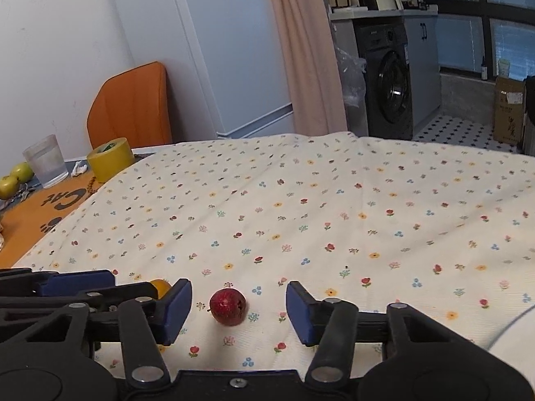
depth of the small red fruit
A rough figure will do. Say it as you would aloud.
Answer: nineteen centimetres
Determine whether the small red fruit is wider than 1 centimetre.
Answer: yep
